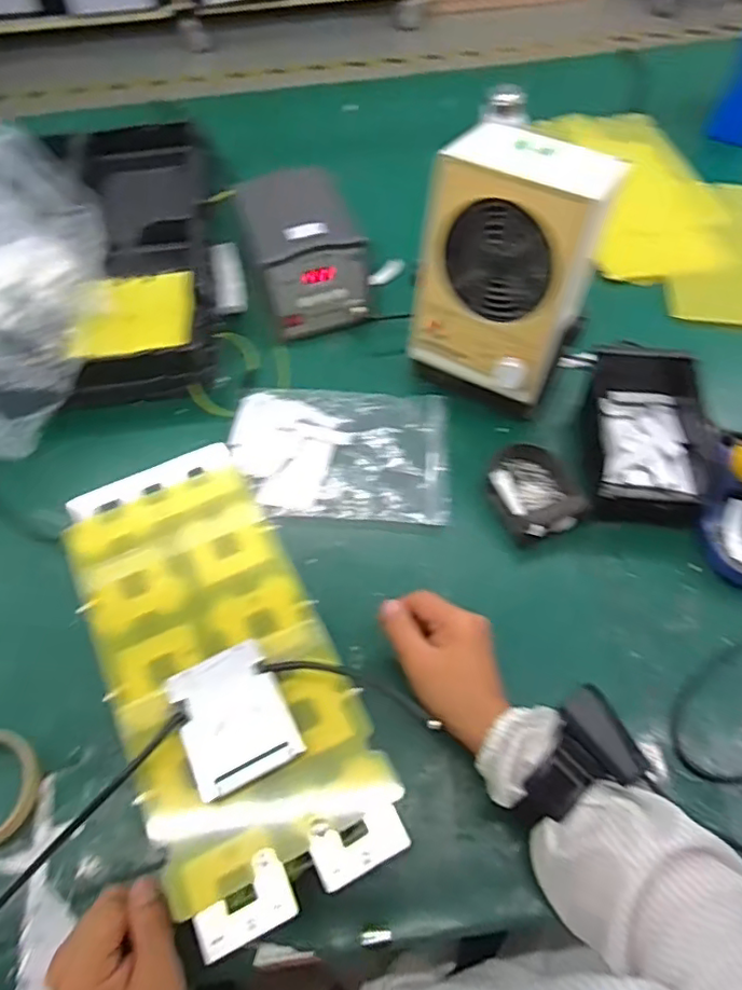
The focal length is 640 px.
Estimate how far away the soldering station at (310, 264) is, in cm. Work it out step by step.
Endpoints: (280, 170), (334, 330)
True span ≈ 20.1 cm
Span in pixels = √((334 - 280)² + (330 - 170)²) = 169 px
Distance from the camera = focal length × true span / span in pixels = 640 × 20.1 / 169 = 76.1 cm
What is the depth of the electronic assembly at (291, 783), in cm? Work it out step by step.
Endpoints: (110, 502), (295, 917)
True span ≈ 30.5 cm
Span in pixels = √((295 - 110)² + (917 - 502)²) = 454 px
Distance from the camera = focal length × true span / span in pixels = 640 × 30.5 / 454 = 43.0 cm
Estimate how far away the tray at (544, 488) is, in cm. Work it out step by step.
Endpoints: (506, 447), (565, 532)
True span ≈ 10.4 cm
Span in pixels = √((565 - 506)² + (532 - 447)²) = 103 px
Distance from the camera = focal length × true span / span in pixels = 640 × 10.4 / 103 = 64.6 cm
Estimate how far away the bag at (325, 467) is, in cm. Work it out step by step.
Endpoints: (228, 451), (449, 462)
True span ≈ 23.8 cm
Span in pixels = √((449 - 228)² + (462 - 451)²) = 221 px
Distance from the camera = focal length × true span / span in pixels = 640 × 23.8 / 221 = 68.9 cm
